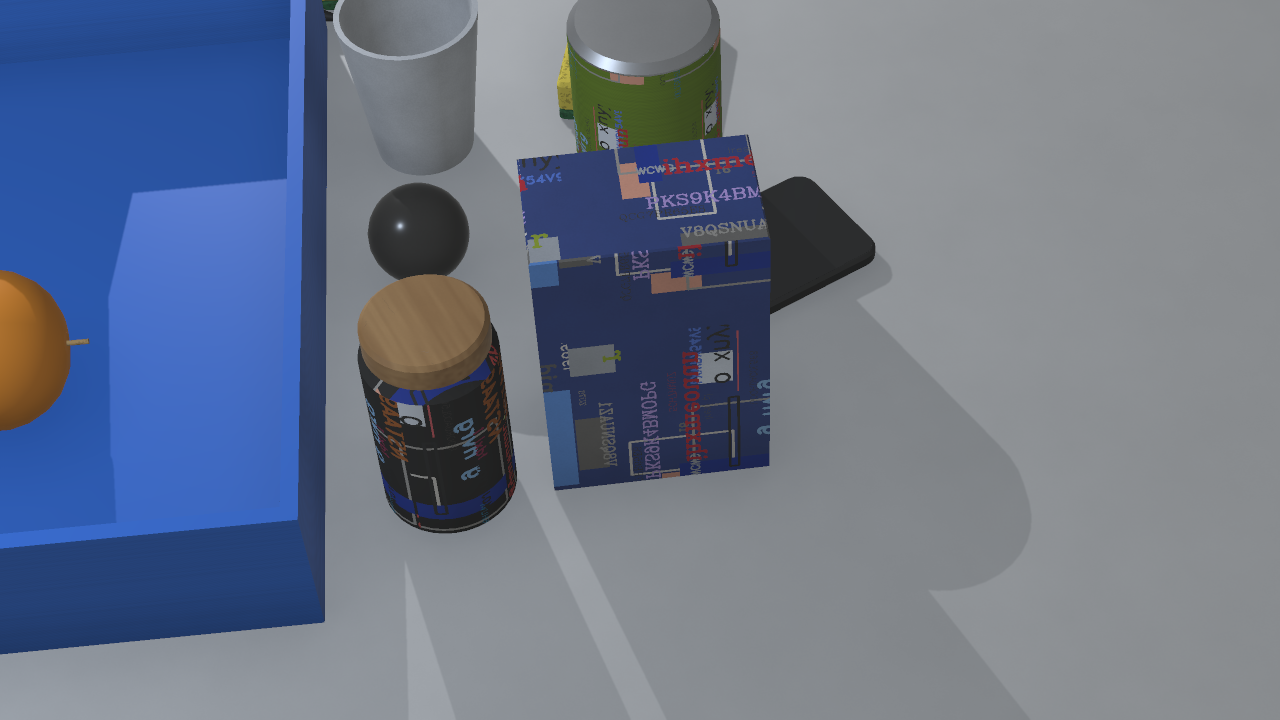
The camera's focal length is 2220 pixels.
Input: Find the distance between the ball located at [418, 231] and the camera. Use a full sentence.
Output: Seen from the camera, the ball located at [418, 231] lies at a depth of 42.1in.
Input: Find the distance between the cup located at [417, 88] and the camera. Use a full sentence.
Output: Seen from the camera, the cup located at [417, 88] lies at a depth of 43.3in.
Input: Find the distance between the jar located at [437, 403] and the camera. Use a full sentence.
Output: Seen from the camera, the jar located at [437, 403] lies at a depth of 36.5in.
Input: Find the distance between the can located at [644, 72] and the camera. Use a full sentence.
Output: Seen from the camera, the can located at [644, 72] lies at a depth of 41.0in.
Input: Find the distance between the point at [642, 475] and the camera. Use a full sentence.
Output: Seen from the camera, the point at [642, 475] lies at a depth of 39.9in.
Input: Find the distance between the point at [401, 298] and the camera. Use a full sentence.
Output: Seen from the camera, the point at [401, 298] lies at a depth of 37.0in.
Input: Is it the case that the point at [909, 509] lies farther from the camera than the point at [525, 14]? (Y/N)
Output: N
